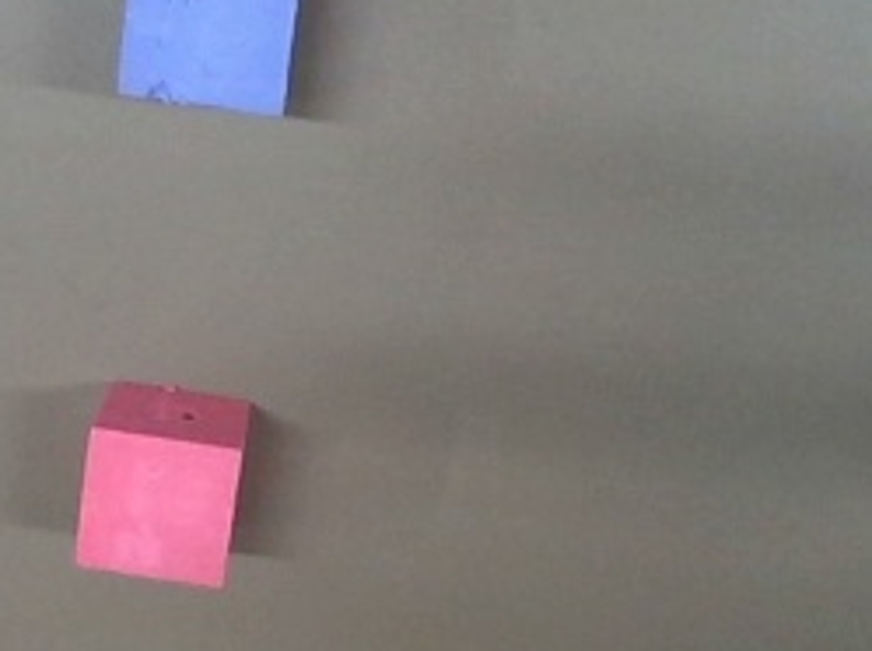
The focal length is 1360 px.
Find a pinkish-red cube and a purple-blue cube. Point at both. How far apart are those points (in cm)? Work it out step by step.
Pinkish-red cube: pixel (162, 488), depth ≈ 52.9 cm
Purple-blue cube: pixel (208, 29), depth ≈ 49.1 cm
Difference across the image ≈ 17.3 cm
Depth difference = 52.9 - 49.1 = 3.8 cm
Total distance = √(difference across the image² + depth difference²) = √(17.3² + 3.8²) = 17.7 cm
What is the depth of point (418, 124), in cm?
55.7
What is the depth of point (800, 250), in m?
0.565
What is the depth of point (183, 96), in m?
0.496
